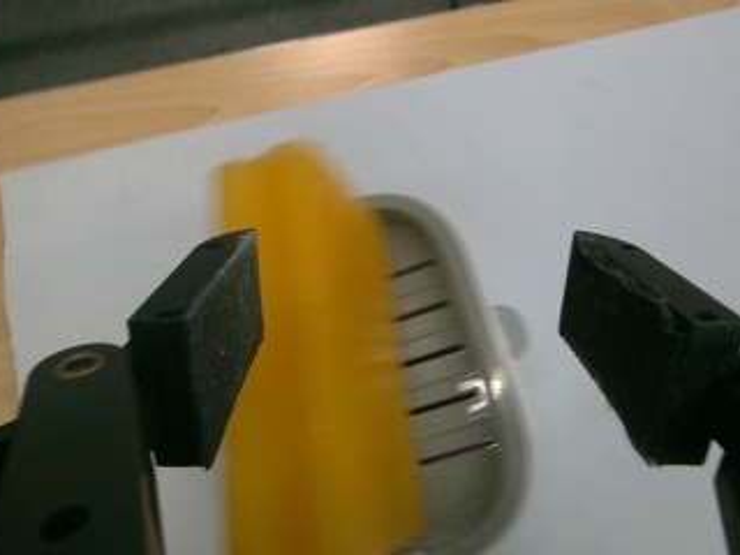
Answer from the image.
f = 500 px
Operator: Need depth of the yellow sponge at (313, 371) from the camera. Give it in m.
Robot: 0.139 m from the camera.
Operator: Which has more distance from the camera: point (681, 72) or point (597, 338)?
Robot: Point (681, 72) sits farther back.
Operator: How far into the scene is point (183, 276), counting from the camera (m)?
Robot: About 0.086 m.
Operator: ok so point (607, 202) and point (415, 489), which one is further away from the camera in this shot
Robot: Point (607, 202) is further away.
Operator: Could you estimate how far point (664, 285) is from the camera (m)?
Robot: Estimated at 0.080 m.
